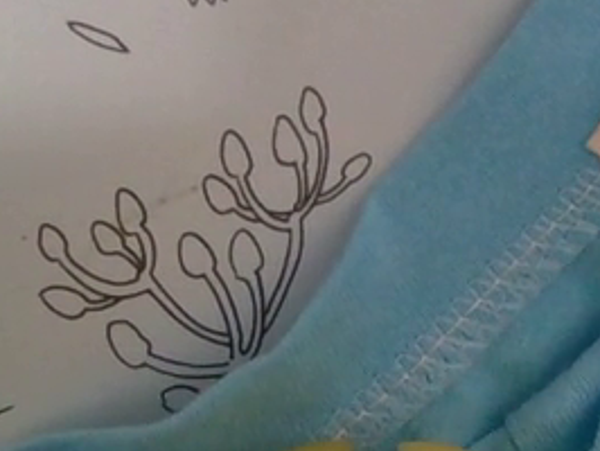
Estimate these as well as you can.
depth at the spot at x=95, y=262 (millimetres): 89
the spot at x=95, y=262 / the spot at x=366, y=167 distance (millimetres): 29
camera depth of the spot at x=136, y=395 (millimetres): 94
the spot at x=524, y=307 depth from viewpoint (millimetres): 97
3D dist the spot at x=323, y=334 to the spot at x=524, y=307 (millimetres): 23
camera range to the spot at x=323, y=334 (millimetres): 93
measured depth of the spot at x=510, y=373 (millimetres): 99
